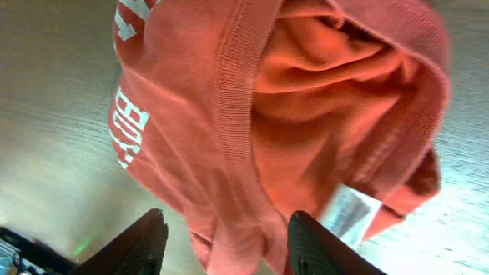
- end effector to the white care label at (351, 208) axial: 1.9 in
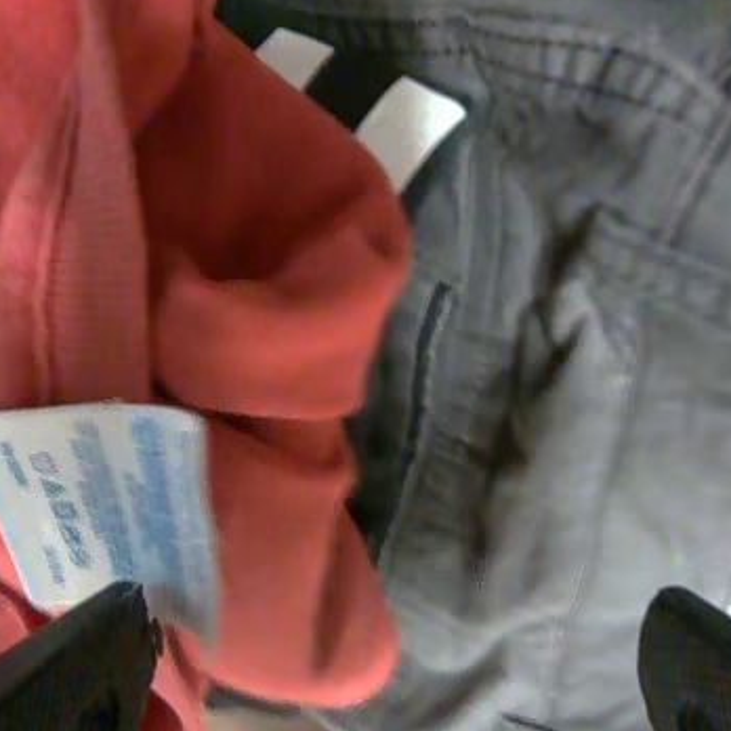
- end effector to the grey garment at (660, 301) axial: 1.8 in
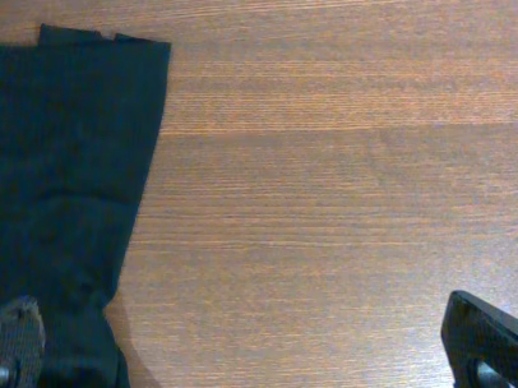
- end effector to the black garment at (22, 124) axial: 11.2 in
